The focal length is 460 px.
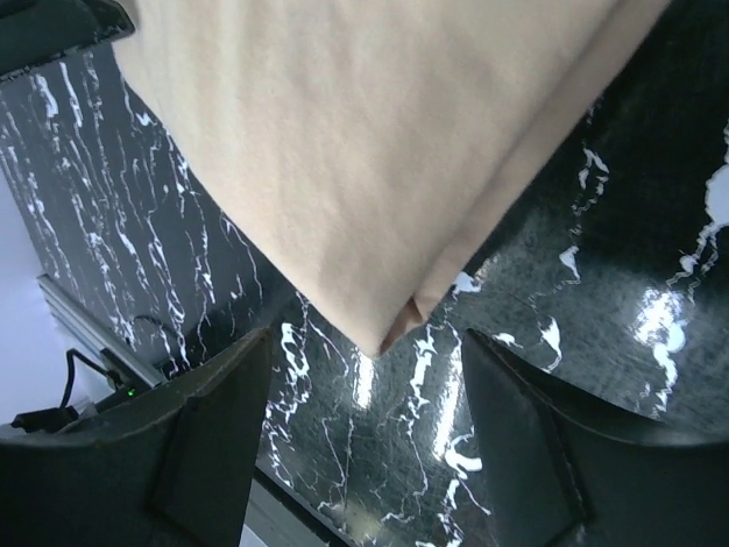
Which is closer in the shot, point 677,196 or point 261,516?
point 677,196

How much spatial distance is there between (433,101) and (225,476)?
0.376 ft

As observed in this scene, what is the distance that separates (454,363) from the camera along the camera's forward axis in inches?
8.52

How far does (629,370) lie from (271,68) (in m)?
0.174

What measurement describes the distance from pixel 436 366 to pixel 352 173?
4.27 inches

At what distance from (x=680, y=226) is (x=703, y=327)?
0.113 feet

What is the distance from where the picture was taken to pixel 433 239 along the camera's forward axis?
0.156 metres

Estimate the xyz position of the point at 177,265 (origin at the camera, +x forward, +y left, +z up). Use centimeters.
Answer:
(36.8, 15.0, 0.6)

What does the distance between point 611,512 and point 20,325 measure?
35.27 inches

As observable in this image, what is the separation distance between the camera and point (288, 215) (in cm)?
19.8

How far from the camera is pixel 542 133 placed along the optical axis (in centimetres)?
13.1

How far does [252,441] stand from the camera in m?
0.122

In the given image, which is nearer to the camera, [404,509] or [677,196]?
[677,196]

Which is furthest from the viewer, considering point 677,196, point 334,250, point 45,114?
point 45,114

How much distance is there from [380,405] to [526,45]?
8.23 inches

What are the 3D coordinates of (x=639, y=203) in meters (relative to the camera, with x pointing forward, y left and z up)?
(0.138, -0.085, 0.022)

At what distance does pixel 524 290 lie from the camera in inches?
6.94

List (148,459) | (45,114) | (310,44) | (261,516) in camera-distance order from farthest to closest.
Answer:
(261,516) > (45,114) > (310,44) > (148,459)

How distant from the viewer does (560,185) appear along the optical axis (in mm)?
151

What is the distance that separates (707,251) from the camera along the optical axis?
132mm

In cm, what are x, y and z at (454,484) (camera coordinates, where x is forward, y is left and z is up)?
(25.6, -5.1, -12.0)

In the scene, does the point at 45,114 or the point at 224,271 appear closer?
the point at 224,271

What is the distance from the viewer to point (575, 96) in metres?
0.124
